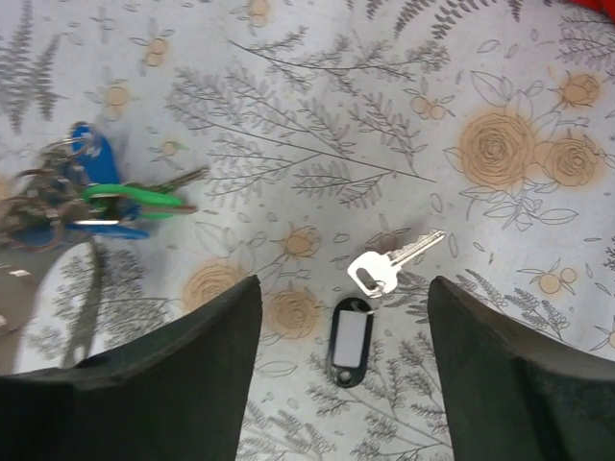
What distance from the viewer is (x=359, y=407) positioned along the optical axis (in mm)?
221

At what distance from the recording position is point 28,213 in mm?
246

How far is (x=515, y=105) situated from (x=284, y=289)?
0.161 m

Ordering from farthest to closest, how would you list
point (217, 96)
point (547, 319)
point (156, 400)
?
point (217, 96), point (547, 319), point (156, 400)

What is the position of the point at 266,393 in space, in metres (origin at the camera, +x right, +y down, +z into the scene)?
(-0.022, 0.089, 0.228)

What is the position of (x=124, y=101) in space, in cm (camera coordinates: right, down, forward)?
(-10.2, -7.3, 24.4)

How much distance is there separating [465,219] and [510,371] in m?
0.158

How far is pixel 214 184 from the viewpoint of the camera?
0.774 ft

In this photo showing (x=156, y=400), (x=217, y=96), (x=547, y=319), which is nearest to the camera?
(x=156, y=400)

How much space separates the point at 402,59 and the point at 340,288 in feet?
0.429

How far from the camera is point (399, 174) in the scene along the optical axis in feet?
0.734

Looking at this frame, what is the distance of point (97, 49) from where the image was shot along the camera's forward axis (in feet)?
0.811

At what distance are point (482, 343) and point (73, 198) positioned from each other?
0.230 meters

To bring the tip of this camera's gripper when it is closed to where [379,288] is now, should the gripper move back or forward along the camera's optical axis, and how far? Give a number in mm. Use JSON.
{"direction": "forward", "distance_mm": 74}

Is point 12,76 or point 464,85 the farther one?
point 12,76

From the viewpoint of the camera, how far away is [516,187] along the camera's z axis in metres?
0.216

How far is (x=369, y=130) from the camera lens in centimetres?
22.7

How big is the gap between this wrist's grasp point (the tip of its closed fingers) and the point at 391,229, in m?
0.084

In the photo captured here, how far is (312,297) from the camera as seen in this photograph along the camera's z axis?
22.7 centimetres

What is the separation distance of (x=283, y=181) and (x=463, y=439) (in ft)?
0.529

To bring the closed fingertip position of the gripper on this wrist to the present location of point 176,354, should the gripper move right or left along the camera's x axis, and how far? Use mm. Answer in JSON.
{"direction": "left", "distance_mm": 38}

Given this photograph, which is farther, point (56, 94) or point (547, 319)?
point (56, 94)

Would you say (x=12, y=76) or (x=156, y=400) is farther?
(x=12, y=76)

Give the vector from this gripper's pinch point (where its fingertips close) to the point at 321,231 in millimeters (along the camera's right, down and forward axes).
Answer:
(-5, -19, 79)

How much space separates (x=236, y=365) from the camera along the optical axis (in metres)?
0.118

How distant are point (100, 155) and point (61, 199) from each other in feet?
0.112

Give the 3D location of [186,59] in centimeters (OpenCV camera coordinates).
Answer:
(-6.7, -9.6, 24.1)
